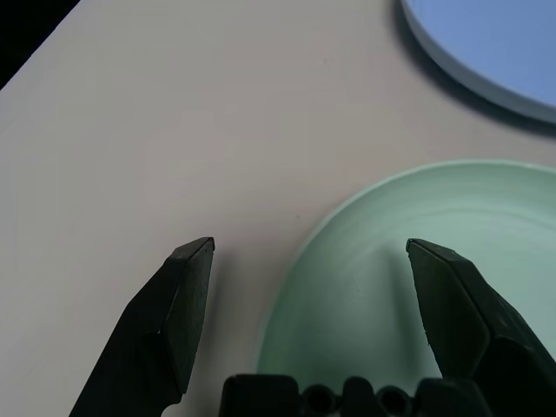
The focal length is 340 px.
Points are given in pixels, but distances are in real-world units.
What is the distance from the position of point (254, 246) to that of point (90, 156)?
101 mm

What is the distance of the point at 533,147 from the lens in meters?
0.181

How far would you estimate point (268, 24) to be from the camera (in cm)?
22.4

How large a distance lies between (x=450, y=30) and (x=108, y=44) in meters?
0.213

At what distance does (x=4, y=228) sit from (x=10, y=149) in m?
0.048

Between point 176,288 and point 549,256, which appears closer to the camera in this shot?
point 176,288

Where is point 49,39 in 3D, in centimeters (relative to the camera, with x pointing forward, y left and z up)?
(22.0, 14.8, 10.9)

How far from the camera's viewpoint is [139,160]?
0.582 feet

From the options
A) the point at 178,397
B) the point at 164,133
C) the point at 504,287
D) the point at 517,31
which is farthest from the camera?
the point at 517,31

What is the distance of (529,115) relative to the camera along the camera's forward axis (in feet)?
0.559

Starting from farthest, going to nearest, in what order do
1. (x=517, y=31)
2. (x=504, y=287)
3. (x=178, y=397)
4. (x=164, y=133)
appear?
(x=517, y=31), (x=164, y=133), (x=504, y=287), (x=178, y=397)

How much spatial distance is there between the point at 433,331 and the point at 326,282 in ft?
0.184

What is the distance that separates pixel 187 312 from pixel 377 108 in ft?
0.510

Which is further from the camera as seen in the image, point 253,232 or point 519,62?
point 519,62

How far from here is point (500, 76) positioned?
0.636 feet

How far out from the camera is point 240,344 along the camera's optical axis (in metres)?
0.138

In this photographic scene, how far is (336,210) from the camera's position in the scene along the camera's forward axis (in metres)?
0.153

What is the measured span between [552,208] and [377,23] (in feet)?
0.499

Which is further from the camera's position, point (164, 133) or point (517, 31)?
point (517, 31)

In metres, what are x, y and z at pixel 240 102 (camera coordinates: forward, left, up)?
(0.195, 0.022, 0.061)

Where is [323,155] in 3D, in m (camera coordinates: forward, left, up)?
(0.179, -0.024, 0.028)

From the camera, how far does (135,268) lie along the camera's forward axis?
0.152m

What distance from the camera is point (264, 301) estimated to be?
0.480 feet
